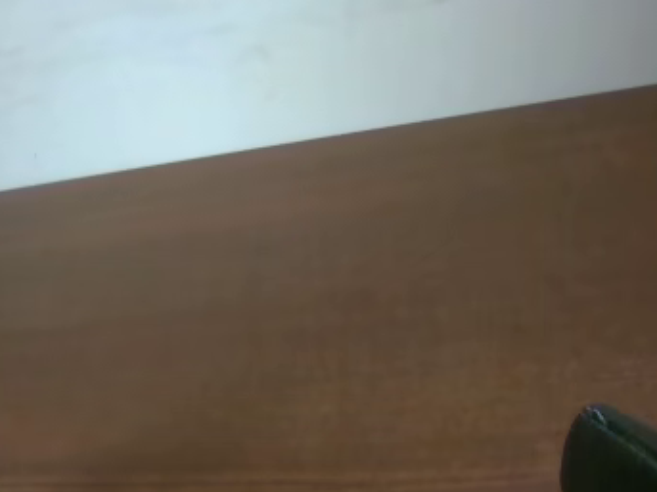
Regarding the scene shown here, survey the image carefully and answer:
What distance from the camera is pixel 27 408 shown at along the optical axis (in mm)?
366

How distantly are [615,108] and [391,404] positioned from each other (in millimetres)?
385

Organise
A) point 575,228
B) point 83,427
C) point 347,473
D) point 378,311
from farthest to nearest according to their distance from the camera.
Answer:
point 575,228 → point 378,311 → point 83,427 → point 347,473

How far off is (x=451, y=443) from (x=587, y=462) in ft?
0.715

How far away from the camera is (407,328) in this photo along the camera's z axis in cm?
37.4

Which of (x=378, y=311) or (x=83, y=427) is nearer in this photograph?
(x=83, y=427)

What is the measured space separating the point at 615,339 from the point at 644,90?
1.123 ft

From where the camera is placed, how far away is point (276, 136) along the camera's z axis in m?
0.629

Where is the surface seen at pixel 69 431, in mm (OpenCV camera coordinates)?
(-146, 105, 346)

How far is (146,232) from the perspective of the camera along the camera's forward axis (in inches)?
20.69

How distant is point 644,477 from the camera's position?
0.081 meters

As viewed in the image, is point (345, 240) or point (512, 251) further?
point (345, 240)

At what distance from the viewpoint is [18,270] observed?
1.660ft

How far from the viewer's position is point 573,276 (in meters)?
0.388

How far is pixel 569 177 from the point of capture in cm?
48.3

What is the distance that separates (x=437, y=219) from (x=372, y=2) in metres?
0.225

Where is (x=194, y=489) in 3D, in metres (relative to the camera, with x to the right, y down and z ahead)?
(-0.065, 0.117, 0.302)

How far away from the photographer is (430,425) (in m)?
0.312

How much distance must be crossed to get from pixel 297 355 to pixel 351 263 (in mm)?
92

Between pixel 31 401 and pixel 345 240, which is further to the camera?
pixel 345 240

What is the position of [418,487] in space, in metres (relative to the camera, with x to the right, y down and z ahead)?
(0.039, 0.106, 0.286)

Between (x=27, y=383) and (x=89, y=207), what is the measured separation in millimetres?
242

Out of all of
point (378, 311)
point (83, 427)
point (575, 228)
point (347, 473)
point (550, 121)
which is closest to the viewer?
point (347, 473)
